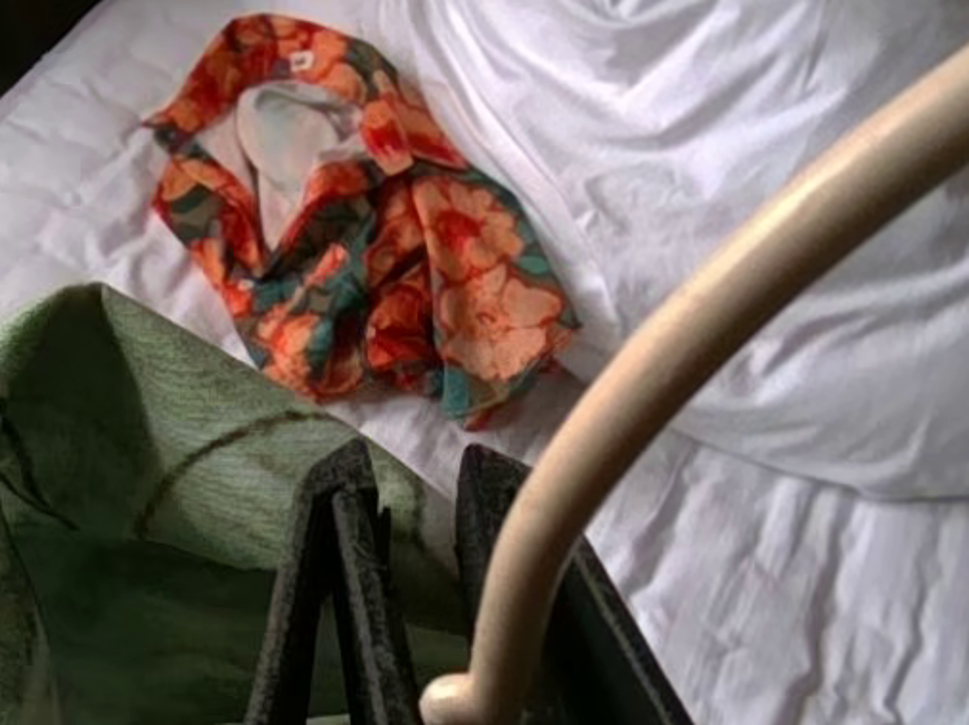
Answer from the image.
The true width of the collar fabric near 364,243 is 0.23 meters.
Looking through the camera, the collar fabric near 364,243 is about 0.93 meters away.
